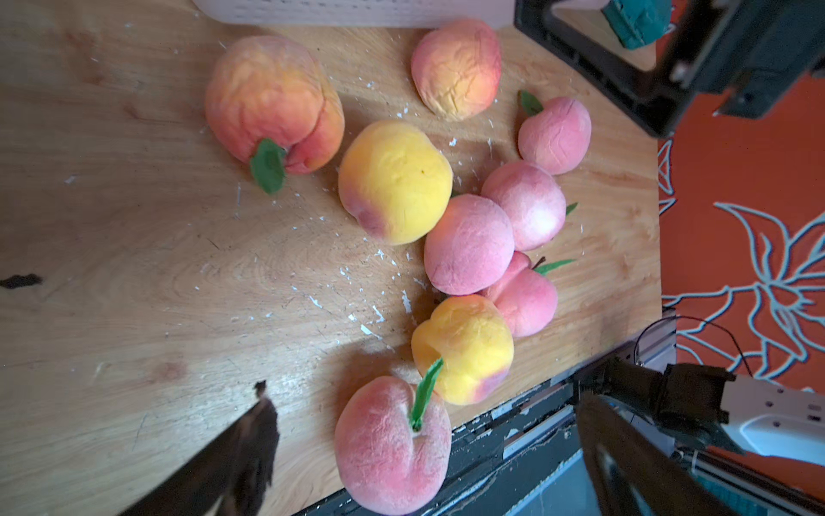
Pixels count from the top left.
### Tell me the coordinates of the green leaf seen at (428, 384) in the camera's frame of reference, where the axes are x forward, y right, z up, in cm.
(20.1, 0.8, -8.7)

